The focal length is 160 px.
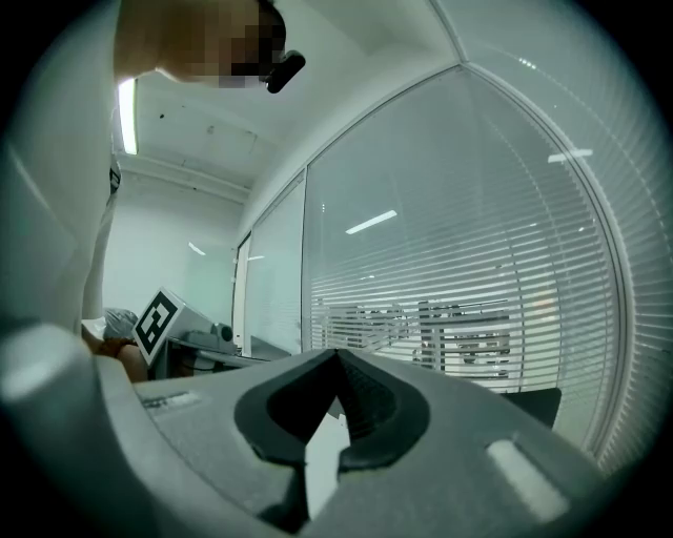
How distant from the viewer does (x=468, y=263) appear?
0.400m

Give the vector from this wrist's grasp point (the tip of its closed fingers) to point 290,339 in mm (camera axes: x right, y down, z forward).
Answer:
(-278, 390, 800)

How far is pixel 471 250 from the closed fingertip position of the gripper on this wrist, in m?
0.519

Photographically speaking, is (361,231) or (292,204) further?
(292,204)

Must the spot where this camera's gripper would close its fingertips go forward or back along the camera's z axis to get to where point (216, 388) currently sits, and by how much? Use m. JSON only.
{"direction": "back", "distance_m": 0.060}

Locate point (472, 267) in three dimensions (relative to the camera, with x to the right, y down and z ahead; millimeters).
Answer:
(404, -1, 390)

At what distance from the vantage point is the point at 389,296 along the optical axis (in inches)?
22.14

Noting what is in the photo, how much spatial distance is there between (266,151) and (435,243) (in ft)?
8.948

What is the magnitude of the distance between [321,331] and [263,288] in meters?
0.809

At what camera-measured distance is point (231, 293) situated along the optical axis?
214.4cm

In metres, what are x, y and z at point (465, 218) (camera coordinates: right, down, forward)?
(0.415, -0.162, 0.420)

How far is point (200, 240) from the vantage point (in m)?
2.001

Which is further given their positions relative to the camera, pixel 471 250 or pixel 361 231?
pixel 361 231

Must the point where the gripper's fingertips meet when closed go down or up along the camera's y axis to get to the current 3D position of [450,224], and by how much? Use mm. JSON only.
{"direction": "up", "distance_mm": 198}

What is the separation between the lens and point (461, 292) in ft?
1.319

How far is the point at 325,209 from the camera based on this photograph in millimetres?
926

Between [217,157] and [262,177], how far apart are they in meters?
0.875

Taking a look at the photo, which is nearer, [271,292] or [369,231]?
[369,231]

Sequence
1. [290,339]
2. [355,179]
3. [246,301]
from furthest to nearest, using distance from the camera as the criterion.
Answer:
1. [246,301]
2. [290,339]
3. [355,179]

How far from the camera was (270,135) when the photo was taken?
178.4 cm

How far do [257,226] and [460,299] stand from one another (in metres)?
2.088

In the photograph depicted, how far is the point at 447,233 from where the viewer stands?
457mm

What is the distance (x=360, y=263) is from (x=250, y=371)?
635 millimetres

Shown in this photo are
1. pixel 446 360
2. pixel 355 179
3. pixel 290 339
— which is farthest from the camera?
pixel 290 339

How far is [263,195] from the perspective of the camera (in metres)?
1.829

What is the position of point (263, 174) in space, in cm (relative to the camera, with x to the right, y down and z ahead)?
(-114.0, -144.1, 212.7)

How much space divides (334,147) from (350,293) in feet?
3.448
